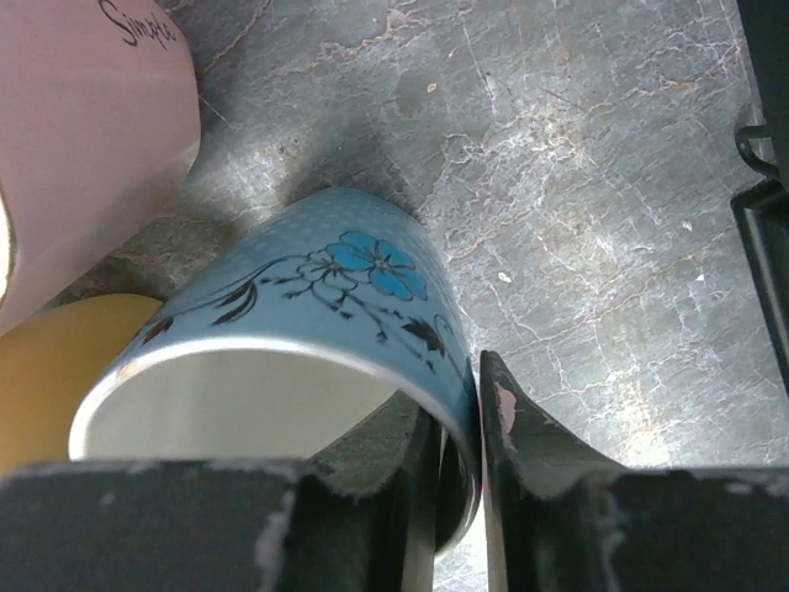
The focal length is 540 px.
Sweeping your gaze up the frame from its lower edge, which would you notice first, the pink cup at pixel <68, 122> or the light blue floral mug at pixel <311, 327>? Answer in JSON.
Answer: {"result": "the light blue floral mug"}
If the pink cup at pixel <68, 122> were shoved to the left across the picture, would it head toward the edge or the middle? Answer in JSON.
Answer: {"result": "the edge"}
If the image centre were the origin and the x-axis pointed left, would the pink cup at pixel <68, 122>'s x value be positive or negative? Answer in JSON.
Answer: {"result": "positive"}
